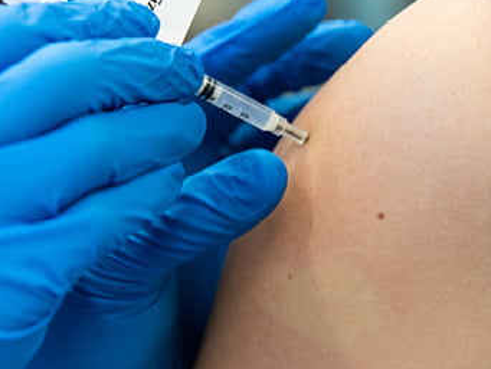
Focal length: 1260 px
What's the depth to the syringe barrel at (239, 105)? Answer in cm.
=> Roughly 38.7 cm.
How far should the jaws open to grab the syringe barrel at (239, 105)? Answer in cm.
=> roughly 0.7 cm
